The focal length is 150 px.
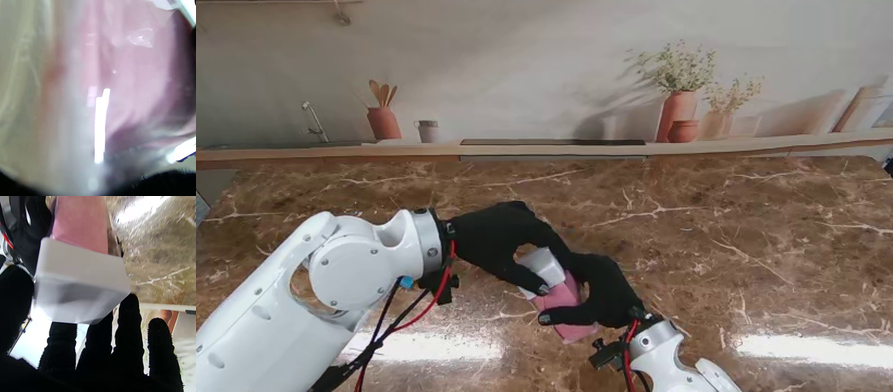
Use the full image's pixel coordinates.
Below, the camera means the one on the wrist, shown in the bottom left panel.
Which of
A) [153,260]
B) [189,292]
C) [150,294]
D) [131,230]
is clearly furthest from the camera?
[150,294]

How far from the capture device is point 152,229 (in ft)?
1.063

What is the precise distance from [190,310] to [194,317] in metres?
0.032

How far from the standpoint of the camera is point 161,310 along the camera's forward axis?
2.511 feet

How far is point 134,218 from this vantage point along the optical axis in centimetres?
31.7

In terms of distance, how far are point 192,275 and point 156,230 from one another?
17.5 centimetres

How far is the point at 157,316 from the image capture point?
768 mm

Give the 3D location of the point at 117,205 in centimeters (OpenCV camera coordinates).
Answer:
(3.8, -17.6, 30.2)

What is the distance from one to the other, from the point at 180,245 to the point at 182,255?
3.4cm

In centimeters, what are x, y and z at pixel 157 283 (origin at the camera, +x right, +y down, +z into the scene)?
(19.8, -3.5, 52.4)

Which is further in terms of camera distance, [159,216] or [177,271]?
[177,271]

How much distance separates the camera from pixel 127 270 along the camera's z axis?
0.526 metres

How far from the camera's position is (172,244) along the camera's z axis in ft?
1.111

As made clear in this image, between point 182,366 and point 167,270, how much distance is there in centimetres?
38.2

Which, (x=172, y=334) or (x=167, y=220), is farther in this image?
(x=172, y=334)

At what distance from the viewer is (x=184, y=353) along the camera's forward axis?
1.940 feet

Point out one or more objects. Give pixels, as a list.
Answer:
- lid (79,282)

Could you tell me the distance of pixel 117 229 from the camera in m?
0.362
